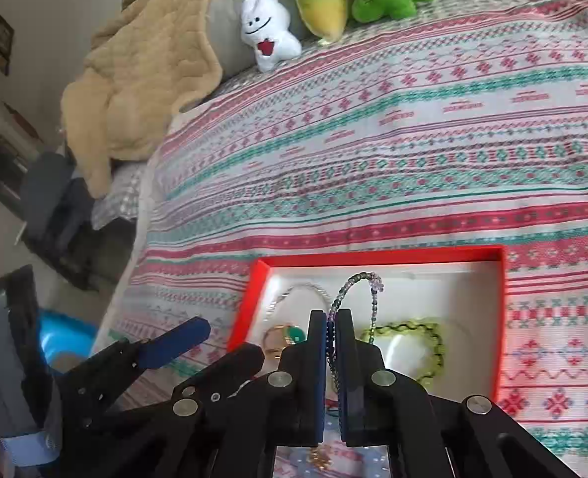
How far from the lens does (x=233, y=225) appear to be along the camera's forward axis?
1.153ft

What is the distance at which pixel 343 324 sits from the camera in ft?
0.357

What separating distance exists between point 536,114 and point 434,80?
116mm

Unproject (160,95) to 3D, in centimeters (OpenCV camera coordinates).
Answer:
(-40.7, -41.8, 77.7)

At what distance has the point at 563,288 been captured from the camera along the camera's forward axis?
13.3 centimetres

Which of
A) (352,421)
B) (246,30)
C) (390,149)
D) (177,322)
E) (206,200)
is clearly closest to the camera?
(352,421)

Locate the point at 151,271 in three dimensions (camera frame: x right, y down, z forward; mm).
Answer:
(-214, 47, 423)

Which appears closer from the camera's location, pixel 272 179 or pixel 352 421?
pixel 352 421

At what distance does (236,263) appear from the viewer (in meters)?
0.326

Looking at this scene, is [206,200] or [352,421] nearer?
[352,421]

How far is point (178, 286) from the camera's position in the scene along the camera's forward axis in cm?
37.2

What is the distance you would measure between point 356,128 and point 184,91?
62.2cm

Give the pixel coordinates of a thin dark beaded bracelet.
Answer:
[355,283]

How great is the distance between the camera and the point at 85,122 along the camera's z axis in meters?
0.881

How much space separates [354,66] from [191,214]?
306 mm

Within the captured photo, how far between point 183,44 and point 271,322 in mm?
791

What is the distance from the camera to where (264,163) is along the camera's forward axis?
0.404 m

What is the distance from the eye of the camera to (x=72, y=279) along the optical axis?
82.71 inches
